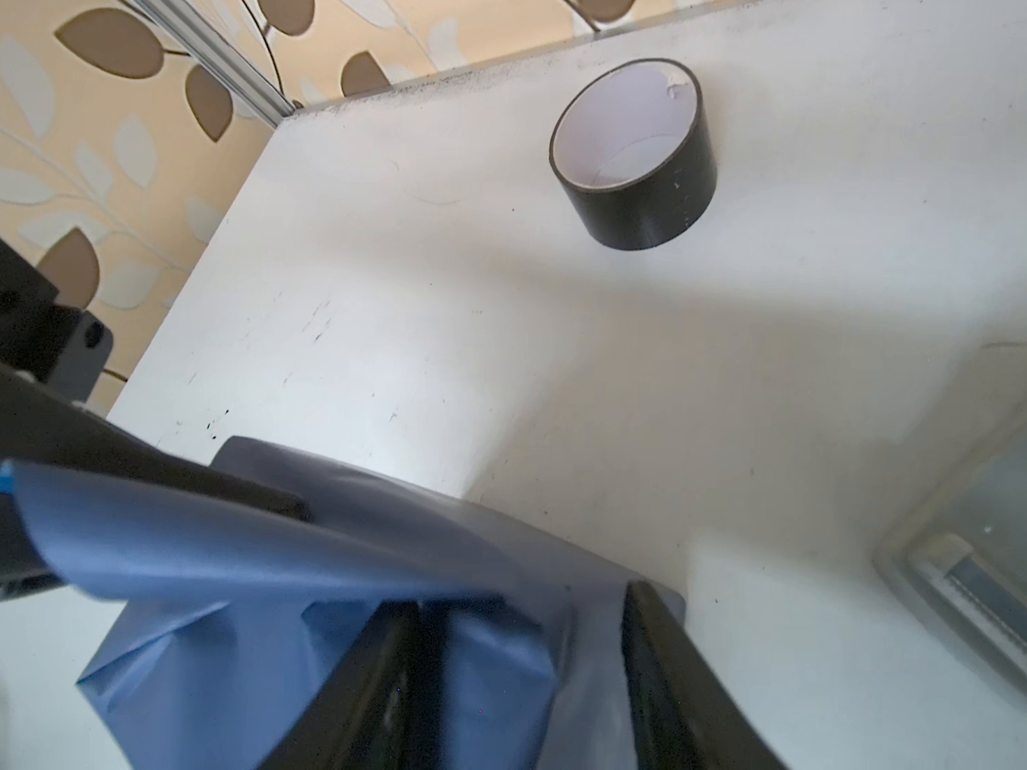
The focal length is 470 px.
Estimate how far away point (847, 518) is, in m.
0.175
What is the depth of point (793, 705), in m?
0.162
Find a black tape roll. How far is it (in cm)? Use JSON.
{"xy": [632, 152], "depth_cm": 29.4}
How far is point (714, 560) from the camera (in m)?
0.191
